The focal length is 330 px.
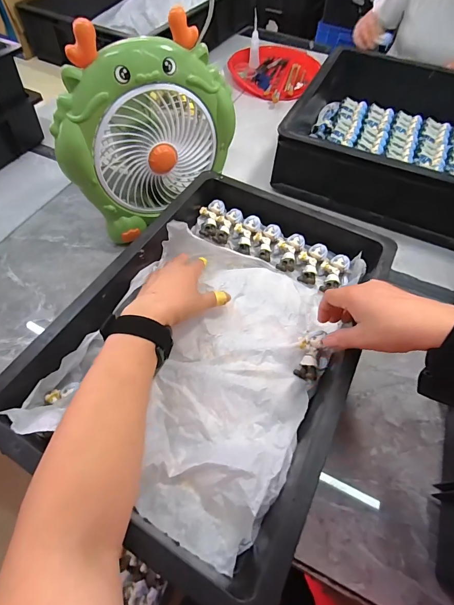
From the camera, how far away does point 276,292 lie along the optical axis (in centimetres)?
45.8

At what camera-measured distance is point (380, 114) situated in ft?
2.406

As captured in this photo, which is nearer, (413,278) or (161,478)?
(161,478)

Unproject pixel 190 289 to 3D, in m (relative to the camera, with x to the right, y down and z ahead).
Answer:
(-0.041, -0.015, 0.368)

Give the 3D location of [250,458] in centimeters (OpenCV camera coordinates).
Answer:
(2.3, 15.4, 33.0)

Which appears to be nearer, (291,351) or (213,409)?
(213,409)

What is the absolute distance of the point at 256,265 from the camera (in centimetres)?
49.3

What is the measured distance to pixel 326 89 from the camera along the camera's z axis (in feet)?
2.472

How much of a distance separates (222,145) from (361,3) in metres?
1.773

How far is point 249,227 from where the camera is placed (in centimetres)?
50.2

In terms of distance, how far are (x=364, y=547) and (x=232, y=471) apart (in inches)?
6.37

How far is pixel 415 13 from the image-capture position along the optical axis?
897mm

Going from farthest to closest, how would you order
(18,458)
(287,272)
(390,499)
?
(287,272), (390,499), (18,458)

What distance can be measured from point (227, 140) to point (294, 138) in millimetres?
122

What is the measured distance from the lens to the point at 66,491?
0.715 feet

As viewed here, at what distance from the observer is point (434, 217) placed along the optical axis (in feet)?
1.827

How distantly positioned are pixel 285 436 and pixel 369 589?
0.153 meters

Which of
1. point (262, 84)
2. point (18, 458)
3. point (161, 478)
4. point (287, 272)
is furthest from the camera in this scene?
point (262, 84)

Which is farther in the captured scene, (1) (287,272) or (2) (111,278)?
(1) (287,272)

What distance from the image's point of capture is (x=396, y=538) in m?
0.346

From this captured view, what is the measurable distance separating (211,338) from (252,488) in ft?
0.548

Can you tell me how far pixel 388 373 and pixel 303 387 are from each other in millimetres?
138

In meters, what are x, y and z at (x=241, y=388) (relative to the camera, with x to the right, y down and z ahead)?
(0.017, 0.098, 0.378)
